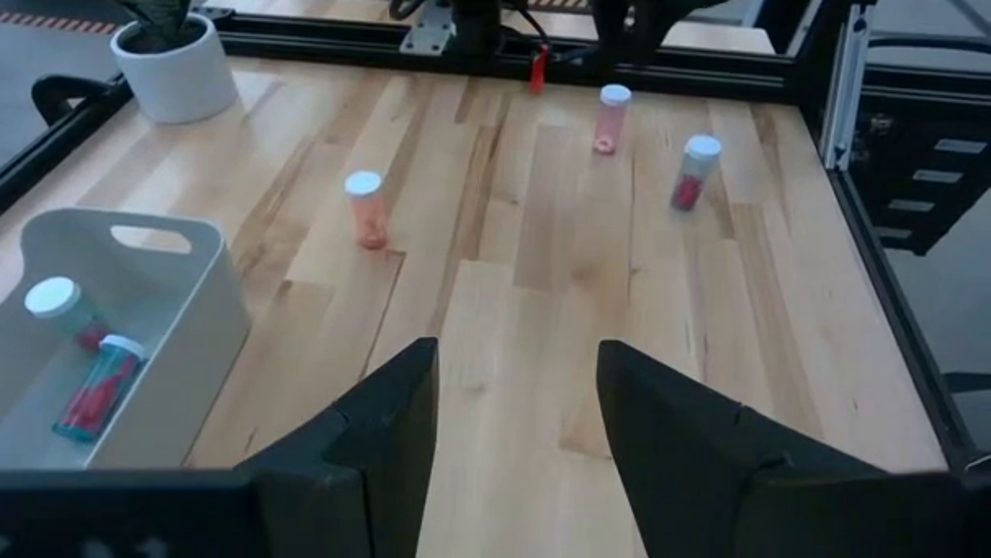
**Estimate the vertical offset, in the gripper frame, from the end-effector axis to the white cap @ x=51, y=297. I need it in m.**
0.069 down

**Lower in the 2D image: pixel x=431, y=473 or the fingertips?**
pixel x=431, y=473

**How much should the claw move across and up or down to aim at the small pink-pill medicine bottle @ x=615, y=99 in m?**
0.116 to the right and 0.037 up

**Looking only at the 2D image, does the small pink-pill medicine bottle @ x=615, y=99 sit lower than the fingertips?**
no

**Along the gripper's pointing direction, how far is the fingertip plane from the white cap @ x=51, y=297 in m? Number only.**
0.195

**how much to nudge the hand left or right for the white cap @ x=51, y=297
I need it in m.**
0.266 to the left

